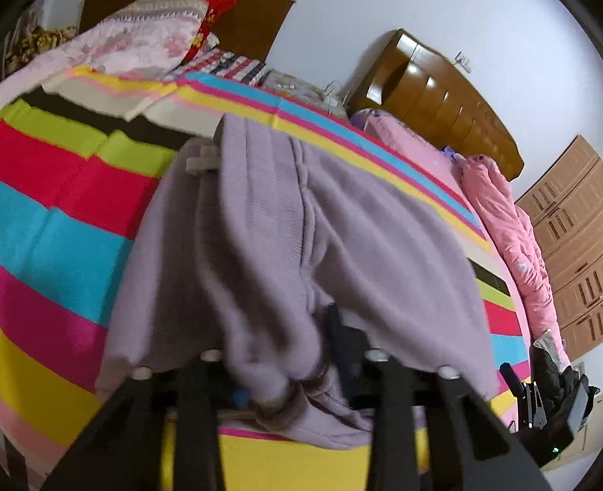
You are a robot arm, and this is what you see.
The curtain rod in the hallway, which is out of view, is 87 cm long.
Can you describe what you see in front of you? A greyish-purple garment lies on a bed with a brightly striped cover, with my black gripper reaching towards it and another bed and wooden cabinets in the background.
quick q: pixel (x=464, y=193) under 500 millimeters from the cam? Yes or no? no
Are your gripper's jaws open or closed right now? They are open.
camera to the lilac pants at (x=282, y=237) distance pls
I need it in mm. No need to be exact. 125 millimeters
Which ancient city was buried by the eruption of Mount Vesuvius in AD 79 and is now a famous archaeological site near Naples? It was Pompeii.
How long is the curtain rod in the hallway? 87 cm
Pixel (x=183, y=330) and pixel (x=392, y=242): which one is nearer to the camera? pixel (x=183, y=330)
